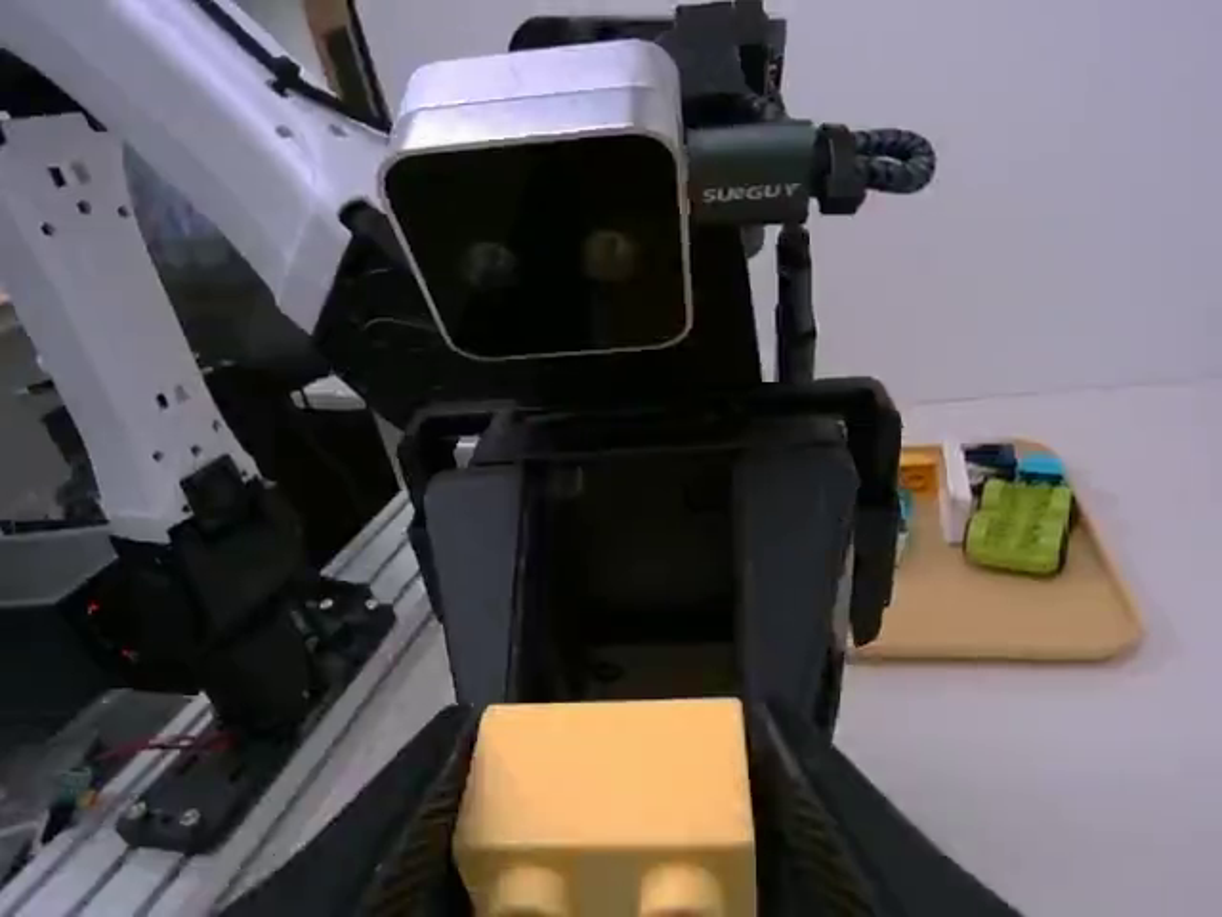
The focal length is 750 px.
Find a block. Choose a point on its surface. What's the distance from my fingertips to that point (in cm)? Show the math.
Where the fingertips would meet: at (618, 741), depth ≈ 9.5 cm
Block: at (608, 791), depth ≈ 7.7 cm
Ahead = object depth - fingertip depth = 7.7 - 9.5 = -1.8 cm
Right of the fingertips ≈ -0.1 cm
Down from the fingertips ≈ -0.1 cm
Straight-line distance = sqrt(ahead^2 + right^2 + down^2) = sqrt((-1.8)^2 + (-0.1)^2 + (-0.1)^2) = 1.8 cm
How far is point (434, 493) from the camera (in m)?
0.13
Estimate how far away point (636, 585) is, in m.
0.15
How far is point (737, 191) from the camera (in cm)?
10.9
